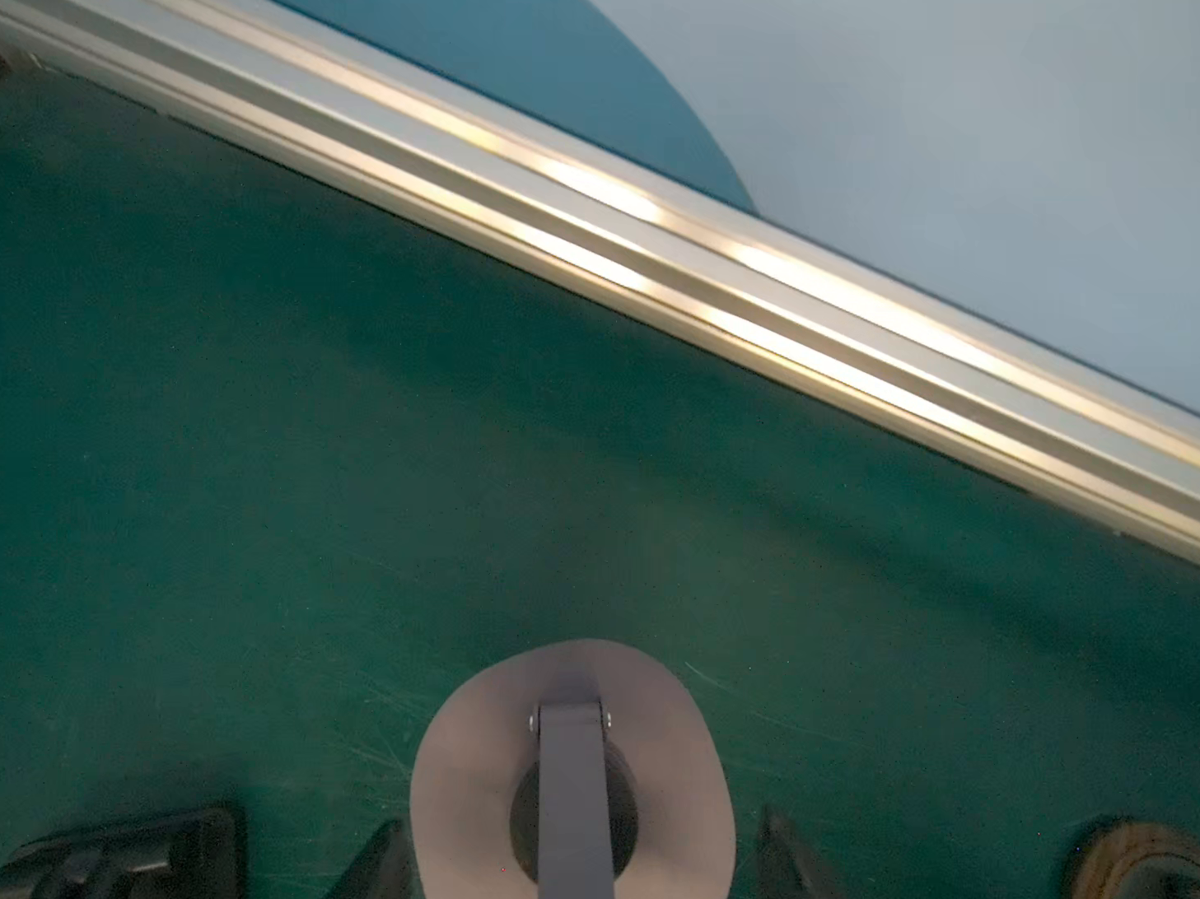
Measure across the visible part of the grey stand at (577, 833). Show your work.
True span ~ 1.3 cm
Edge pixels: (538, 834), (608, 833)
Span in pixels = sqrt((608 - 538)**2 + (834 - 833)**2) = 70 px
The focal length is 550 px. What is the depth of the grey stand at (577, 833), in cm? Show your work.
Distance = focal length * true span / span in pixels = 550 * 1.3 / 70 = 10.2 cm
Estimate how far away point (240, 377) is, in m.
0.239
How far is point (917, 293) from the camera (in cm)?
20.0
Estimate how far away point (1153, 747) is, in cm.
25.9
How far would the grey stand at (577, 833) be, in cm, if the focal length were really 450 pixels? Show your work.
Distance = focal length * true span / span in pixels = 450 * 1.3 / 70 = 8.4 cm
